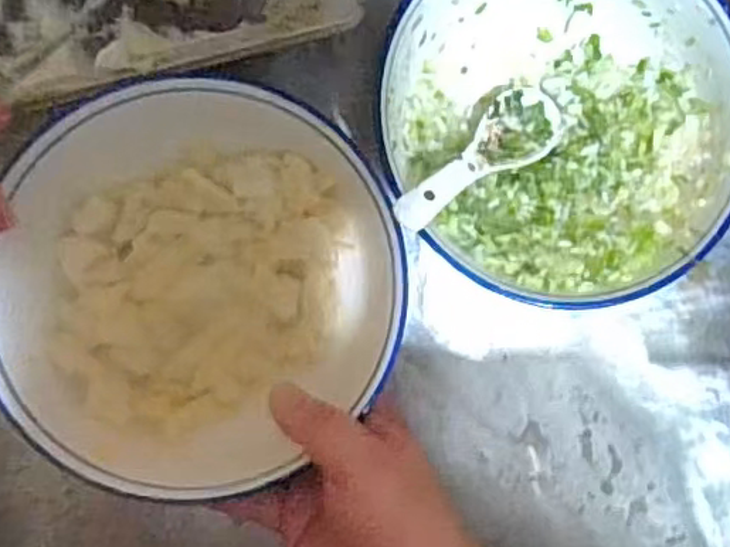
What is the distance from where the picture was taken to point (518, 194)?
0.471 m

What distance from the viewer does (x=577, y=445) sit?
519 mm

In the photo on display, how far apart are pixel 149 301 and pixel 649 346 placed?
0.299m

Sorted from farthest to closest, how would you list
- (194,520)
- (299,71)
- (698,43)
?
(299,71) → (194,520) → (698,43)

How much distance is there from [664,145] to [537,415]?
0.604 ft

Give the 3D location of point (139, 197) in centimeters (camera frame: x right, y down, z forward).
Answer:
(-11.6, -4.1, 46.3)

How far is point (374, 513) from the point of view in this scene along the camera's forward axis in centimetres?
40.0

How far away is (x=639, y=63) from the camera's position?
0.477 metres

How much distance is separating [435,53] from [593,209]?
124 mm

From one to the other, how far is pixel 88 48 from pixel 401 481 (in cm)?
31.0

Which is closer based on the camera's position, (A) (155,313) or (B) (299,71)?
(A) (155,313)

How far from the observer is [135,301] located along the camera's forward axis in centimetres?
46.2

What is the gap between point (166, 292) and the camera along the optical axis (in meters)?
0.459

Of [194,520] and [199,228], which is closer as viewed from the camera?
[199,228]

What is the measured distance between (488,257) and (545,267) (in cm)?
3.0

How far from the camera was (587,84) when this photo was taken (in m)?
0.484

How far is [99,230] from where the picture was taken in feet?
1.500

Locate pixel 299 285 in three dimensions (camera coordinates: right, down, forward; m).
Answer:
(-0.032, 0.006, 0.467)

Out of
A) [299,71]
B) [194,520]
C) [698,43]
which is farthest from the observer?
[299,71]

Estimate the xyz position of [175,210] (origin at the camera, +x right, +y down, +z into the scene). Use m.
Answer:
(-0.097, -0.034, 0.459)

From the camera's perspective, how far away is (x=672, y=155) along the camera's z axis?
1.514 feet

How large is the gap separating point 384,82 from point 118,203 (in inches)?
6.04
